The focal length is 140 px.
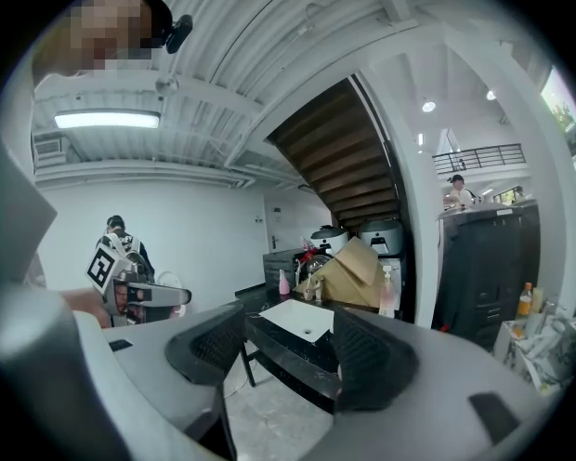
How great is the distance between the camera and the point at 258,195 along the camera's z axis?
3.277 metres

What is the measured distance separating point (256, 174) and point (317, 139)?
1488 mm

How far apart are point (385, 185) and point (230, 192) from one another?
2.875m

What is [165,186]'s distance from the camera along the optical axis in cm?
188.5

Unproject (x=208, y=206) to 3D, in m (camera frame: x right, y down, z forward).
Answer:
(-1.497, -0.455, 2.412)

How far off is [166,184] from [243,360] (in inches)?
107.76

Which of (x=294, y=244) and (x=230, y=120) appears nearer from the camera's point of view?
(x=230, y=120)

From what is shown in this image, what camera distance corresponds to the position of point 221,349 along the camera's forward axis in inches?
2.30

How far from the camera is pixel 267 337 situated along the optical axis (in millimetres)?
547

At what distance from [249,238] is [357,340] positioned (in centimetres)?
302.6

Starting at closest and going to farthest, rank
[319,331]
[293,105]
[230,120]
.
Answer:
[319,331] < [293,105] < [230,120]

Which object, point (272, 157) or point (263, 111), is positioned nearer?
point (263, 111)

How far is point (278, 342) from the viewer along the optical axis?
0.495 metres

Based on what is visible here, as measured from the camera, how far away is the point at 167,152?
5.613 feet

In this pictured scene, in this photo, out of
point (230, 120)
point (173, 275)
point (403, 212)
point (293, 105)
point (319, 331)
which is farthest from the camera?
point (403, 212)

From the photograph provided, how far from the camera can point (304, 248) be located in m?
1.622

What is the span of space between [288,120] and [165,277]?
9.488ft

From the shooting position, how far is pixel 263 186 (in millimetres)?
3406

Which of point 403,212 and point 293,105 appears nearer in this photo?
point 293,105

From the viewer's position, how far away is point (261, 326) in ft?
2.042

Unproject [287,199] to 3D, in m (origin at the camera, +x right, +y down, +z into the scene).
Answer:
(-0.013, -0.891, 3.932)

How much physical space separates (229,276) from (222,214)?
122.6 cm

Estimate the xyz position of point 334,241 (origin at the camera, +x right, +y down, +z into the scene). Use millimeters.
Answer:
(644, 145, 1853)
